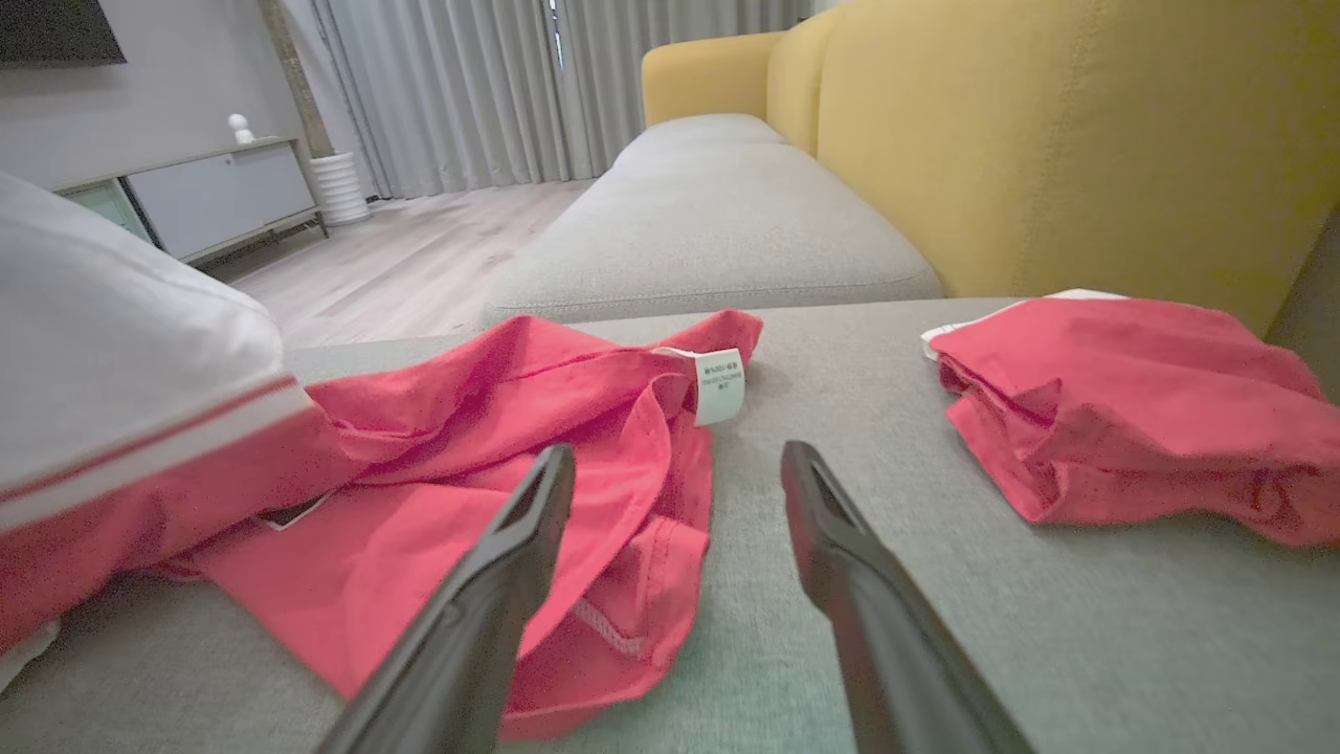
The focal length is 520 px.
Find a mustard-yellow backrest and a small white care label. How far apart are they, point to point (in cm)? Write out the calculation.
Mustard-yellow backrest: pixel (1086, 142), depth ≈ 42.5 cm
Small white care label: pixel (718, 364), depth ≈ 22.7 cm
Offset across the image ≈ 39.4 cm
Depth offset = 42.5 − 22.7 = 19.8 cm
Total distance = √(offset across the image² + depth offset²) = √(39.4² + 19.8²) = 44.1 cm
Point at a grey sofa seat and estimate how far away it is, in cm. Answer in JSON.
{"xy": [1146, 631], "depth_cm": 15.9}
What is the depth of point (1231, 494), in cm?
17.2
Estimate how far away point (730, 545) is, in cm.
19.8
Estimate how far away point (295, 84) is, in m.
2.634
